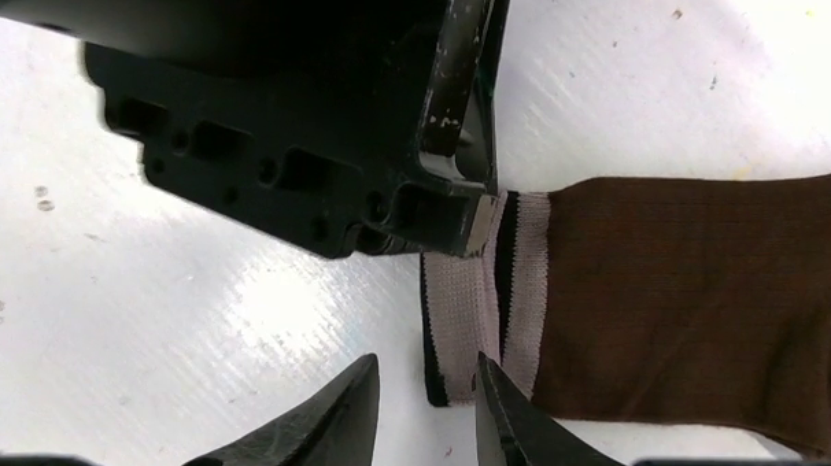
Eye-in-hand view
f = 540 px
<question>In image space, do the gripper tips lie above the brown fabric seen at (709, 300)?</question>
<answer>No.</answer>
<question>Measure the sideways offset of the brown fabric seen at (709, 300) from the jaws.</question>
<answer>About 3.6 inches to the right, I think.</answer>
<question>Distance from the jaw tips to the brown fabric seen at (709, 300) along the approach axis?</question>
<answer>About 1.3 inches along the axis.</answer>
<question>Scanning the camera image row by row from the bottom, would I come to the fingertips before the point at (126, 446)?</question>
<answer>No.</answer>
